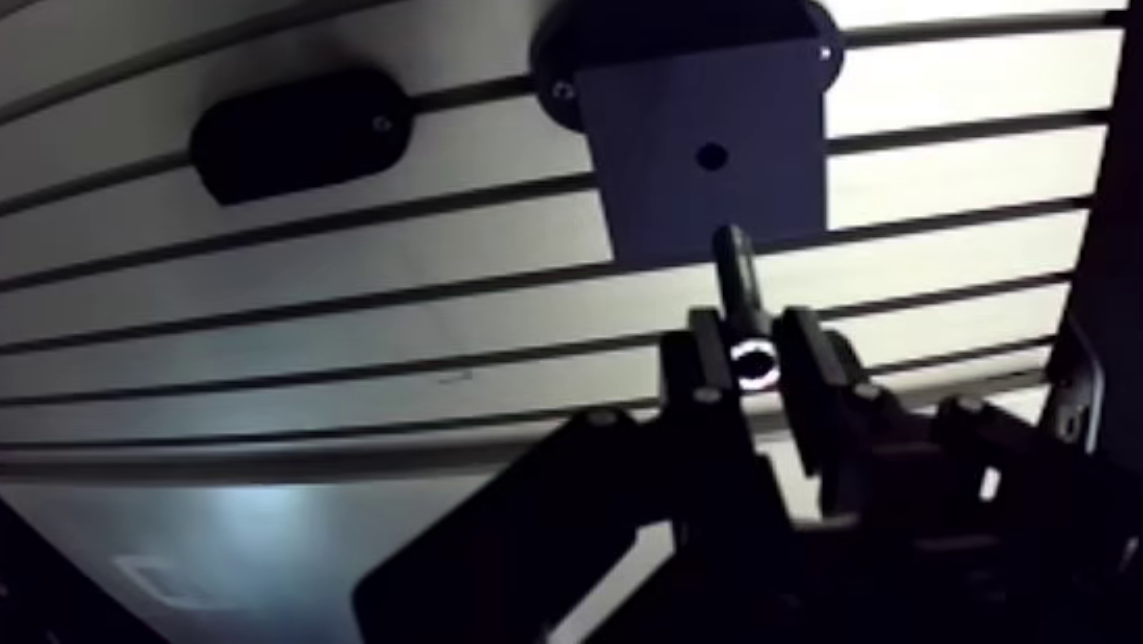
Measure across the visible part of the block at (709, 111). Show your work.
True size ≈ 7.6 cm
Edges: (577, 132), (824, 94)
Size in pixels = sqrt((824 - 577)^2 + (132 - 94)^2) = 250 px
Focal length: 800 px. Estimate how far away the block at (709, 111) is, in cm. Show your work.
Distance from the camera = focal length * true size / size in pixels = 800 * 7.6 / 250 = 24.3 cm
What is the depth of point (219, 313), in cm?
39.8
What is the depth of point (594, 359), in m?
0.41
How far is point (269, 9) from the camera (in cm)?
28.2
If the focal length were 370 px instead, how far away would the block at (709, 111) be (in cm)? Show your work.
Distance from the camera = focal length * true size / size in pixels = 370 * 7.6 / 250 = 11.2 cm
